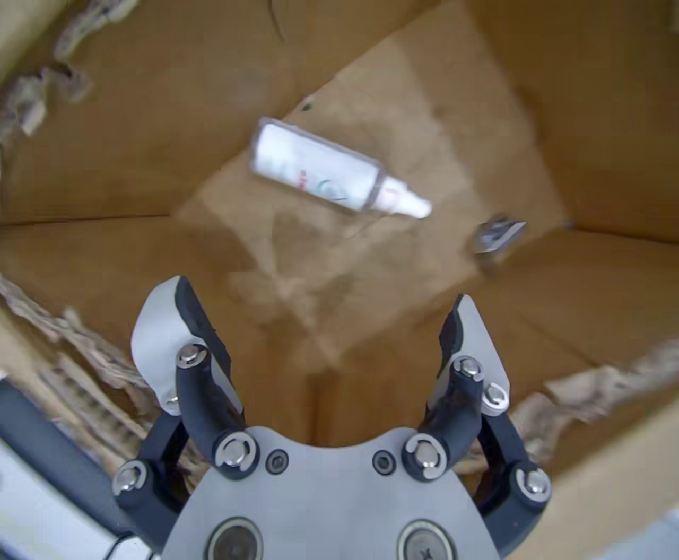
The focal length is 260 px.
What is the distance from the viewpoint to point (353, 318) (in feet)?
0.81

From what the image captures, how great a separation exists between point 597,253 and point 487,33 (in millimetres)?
187

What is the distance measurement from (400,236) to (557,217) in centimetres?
14.1

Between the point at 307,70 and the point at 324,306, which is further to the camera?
the point at 324,306

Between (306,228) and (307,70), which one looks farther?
(306,228)

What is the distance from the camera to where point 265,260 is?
23.3 centimetres

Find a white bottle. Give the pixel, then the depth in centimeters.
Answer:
(323, 169), 17.4 centimeters

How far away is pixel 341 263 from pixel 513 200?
15.8 cm

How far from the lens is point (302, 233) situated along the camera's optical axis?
0.23 meters

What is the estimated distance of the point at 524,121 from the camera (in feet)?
0.64

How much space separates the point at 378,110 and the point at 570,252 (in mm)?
190

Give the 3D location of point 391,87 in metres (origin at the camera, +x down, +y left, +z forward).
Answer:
(-0.155, -0.048, 0.192)

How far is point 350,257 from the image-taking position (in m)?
0.23

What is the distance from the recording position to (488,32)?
0.18 m

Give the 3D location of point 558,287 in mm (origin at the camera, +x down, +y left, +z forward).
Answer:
(1, -166, 176)

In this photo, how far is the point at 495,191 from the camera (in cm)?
21.1

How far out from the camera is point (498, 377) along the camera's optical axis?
0.08m
